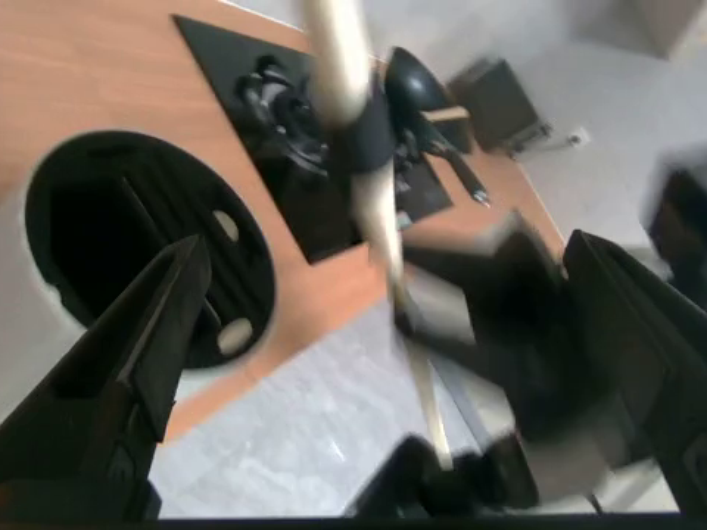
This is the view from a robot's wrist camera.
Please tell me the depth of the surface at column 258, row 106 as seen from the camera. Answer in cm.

Approx. 73.8 centimeters

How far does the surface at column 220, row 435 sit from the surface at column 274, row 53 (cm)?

Approx. 97.4 centimeters

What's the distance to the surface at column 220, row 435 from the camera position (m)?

Approx. 1.286 meters

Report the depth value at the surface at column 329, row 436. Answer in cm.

Approx. 161.1 centimeters

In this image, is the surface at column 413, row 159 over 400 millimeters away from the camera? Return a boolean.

True

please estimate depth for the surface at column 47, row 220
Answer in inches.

Approx. 7.7 inches

